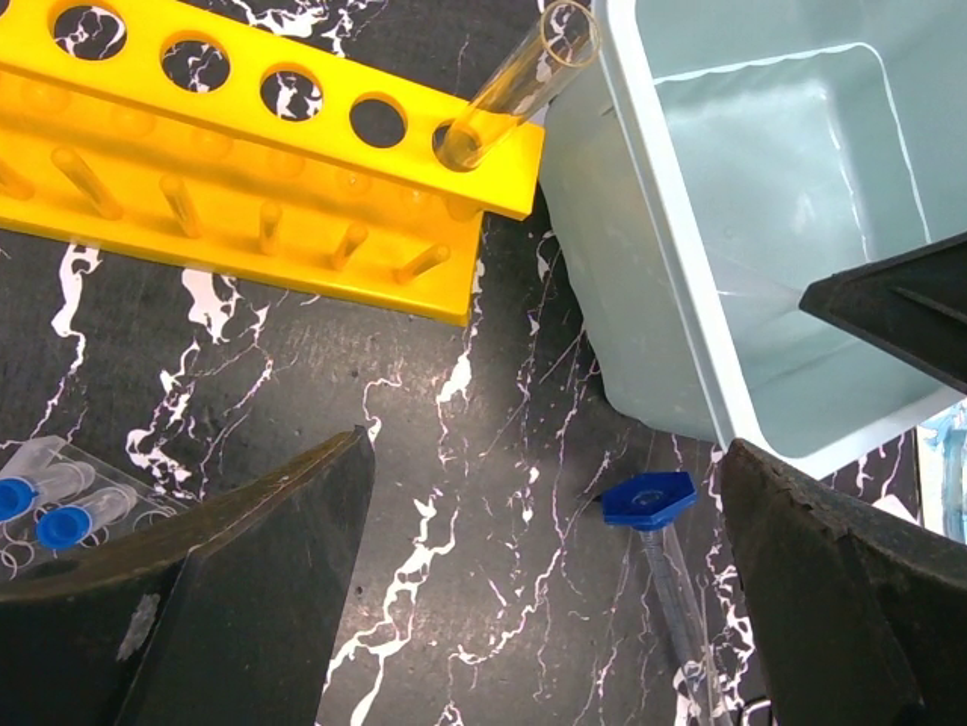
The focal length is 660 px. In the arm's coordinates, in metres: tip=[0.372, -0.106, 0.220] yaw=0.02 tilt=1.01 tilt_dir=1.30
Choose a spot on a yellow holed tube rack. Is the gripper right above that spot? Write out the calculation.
Yellow holed tube rack: at (321, 223)
Where the gripper would land: (384, 429)
Offset right in the image ≈ -0.035 m
Offset up in the image ≈ 0.100 m
Image right, in the arm's axes = (cos(yaw), sin(yaw)) = (cos(0.02), sin(0.02)) = (1.000, 0.020)
Image up, in the arm's axes = (-sin(yaw), cos(yaw)) = (-0.020, 1.000)
Move = offset right * image right + offset up * image up = -0.035 * (1.000, 0.020) + 0.100 * (-0.020, 1.000) = (-0.037, 0.099) m
Target = tip + move = (0.372, -0.106) + (-0.037, 0.099) = (0.335, -0.007) m
Length of the move = sqrt((-0.037)^2 + 0.099^2) = 0.106 m
Lined up (within 0.02 m)? 0.106 >= 0.02, so no
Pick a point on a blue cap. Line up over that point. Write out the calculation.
Blue cap: at (645, 502)
Where the gripper would land: (384, 429)
Offset right in the image ≈ 0.132 m
Offset up in the image ≈ -0.040 m
Image right, in the arm's axes = (cos(yaw), sin(yaw)) = (cos(0.02), sin(0.02)) = (1.000, 0.020)
Image up, in the arm's axes = (-sin(yaw), cos(yaw)) = (-0.020, 1.000)
Move = offset right * image right + offset up * image up = 0.132 * (1.000, 0.020) + (-0.040) * (-0.020, 1.000) = (0.133, -0.037) m
Target = tip + move = (0.372, -0.106) + (0.133, -0.037) = (0.505, -0.143) m
Length of the move = sqrt(0.133^2 + (-0.037)^2) = 0.138 m
Lined up before the move (within 0.02 m)? 0.138 >= 0.02, so no
